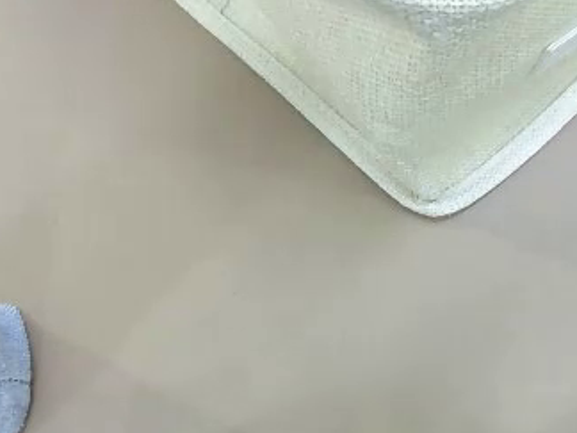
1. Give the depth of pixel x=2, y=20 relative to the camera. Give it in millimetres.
318 millimetres
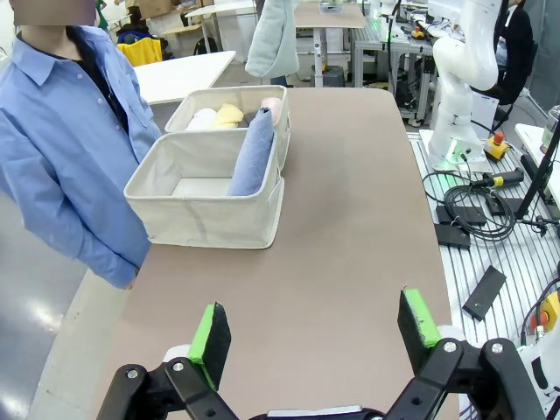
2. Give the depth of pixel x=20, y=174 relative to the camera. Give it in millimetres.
477 millimetres
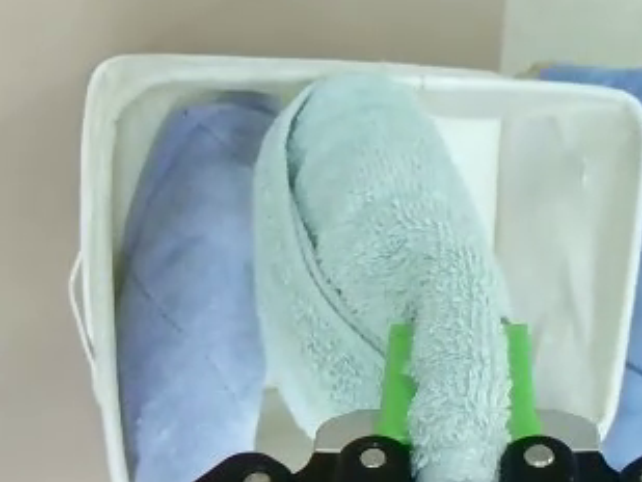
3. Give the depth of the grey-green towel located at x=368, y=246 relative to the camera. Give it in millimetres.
167 millimetres
